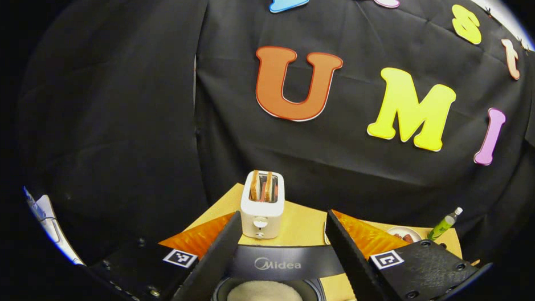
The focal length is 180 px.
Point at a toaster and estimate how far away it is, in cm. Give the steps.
Location: (262, 203)
Edge pixels: (240, 202), (284, 207)
Span in the image = sqrt((284 - 240)^2 + (207 - 202)^2) = 44 px
Actual span ≈ 11.2 cm
Depth = focal length * actual span / span in the image = 180 * 11.2 / 44 = 45.8 cm
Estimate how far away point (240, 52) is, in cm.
60.6
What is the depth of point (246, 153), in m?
0.73
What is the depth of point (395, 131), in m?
0.59
